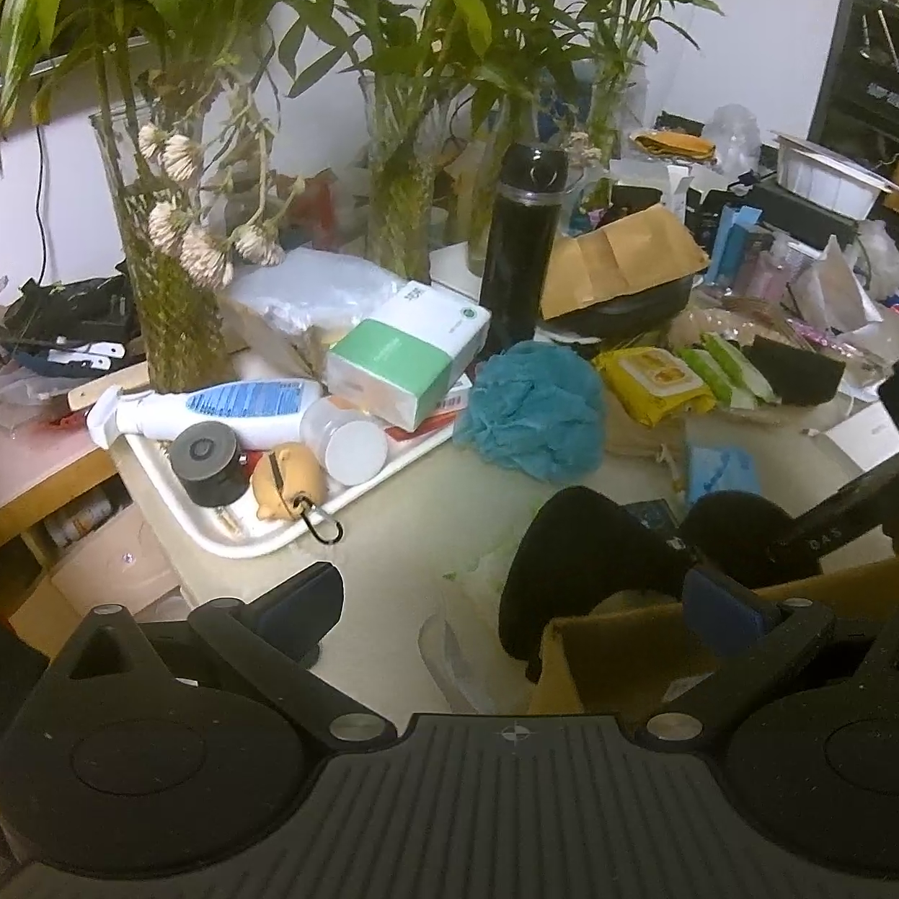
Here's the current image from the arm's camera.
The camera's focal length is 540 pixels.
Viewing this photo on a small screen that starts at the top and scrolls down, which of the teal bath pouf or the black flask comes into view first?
The black flask
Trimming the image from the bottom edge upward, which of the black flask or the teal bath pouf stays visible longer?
The black flask
